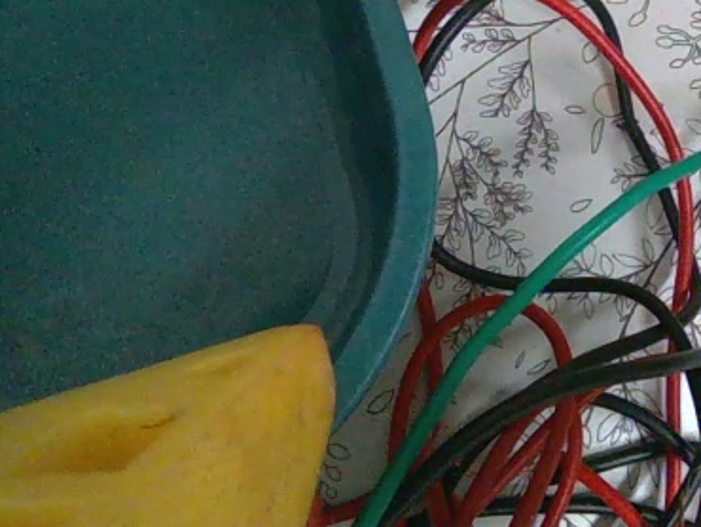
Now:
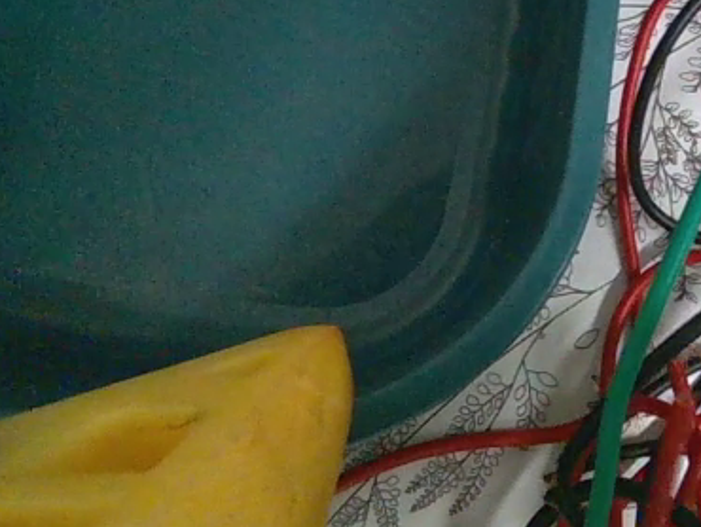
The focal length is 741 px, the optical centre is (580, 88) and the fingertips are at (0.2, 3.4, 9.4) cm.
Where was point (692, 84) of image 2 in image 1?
[492, 108]
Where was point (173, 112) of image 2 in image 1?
out of view
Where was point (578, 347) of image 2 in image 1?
[371, 412]
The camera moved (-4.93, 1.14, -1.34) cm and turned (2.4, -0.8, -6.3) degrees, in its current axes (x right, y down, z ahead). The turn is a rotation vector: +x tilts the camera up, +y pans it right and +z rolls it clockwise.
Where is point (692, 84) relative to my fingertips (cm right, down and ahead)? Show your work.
Match in image 1: (492, 108)
Lens distortion: small
With the camera's turn undone = (492, 108) rotated by (-2.4, 0.8, 6.3) degrees = (499, 130)
Parallax in x = 499 - 692 = -193 px
Pixels from centre = 499 - 580 = -81 px
Depth = (focal length * move right - pixels from centre * move ahead) / parallax = (741 * (-4.93) - (-81) * (-1.34)) / (-193) = (-3653.13 - 108.54) / (-193) = -3761.67 / (-193) = 19.5 cm
Right of the camera = (x - centre x) * depth / focal length = (692 - 580) * 19.5 / 741 = 2.9 cm
Down from the camera = (y - centre y) * depth / focal length = (84 - 88) * 19.5 / 741 = -0.1 cm
From the fingertips = (right, down, depth) - fingertips = (2.9, -0.1, 19.5) - (0.2, 3.4, 9.4) = (2.7, -3.5, 10.1) cm
If I closed now, would that point be between the fingertips? no
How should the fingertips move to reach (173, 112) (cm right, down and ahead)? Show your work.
Match in image 1: out of view, so can't triangulate
Depth: about 16.7 cm
Right of the camera = (x - centre x) * depth / focal length = (173 - 580) * 16.7 / 741 = -9.2 cm
Down from the camera = (y - centre y) * depth / focal length = (112 - 88) * 16.7 / 741 = 0.5 cm
From the fingertips = (right, down, depth) - fingertips = (-9.2, 0.5, 16.7) - (0.2, 3.4, 9.4) = (-9.4, -2.9, 7.3) cm
If I closed now, would that point be between the fingertips? no
